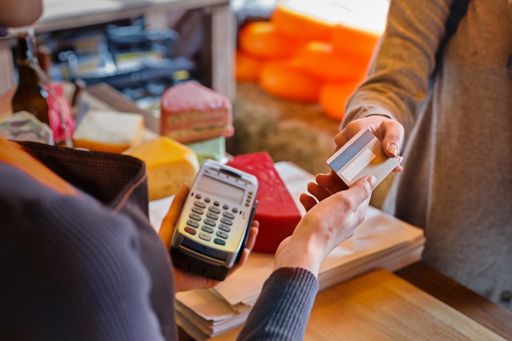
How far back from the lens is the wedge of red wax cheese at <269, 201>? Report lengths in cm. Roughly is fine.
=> 102 centimeters
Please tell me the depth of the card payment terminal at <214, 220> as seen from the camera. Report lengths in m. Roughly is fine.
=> 0.89 meters
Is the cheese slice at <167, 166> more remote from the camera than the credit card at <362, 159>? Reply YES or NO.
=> YES
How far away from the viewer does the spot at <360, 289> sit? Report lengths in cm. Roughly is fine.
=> 96 centimeters
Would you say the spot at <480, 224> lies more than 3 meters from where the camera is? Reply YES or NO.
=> NO
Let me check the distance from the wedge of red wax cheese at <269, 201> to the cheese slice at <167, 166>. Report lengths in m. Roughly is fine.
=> 0.24 meters
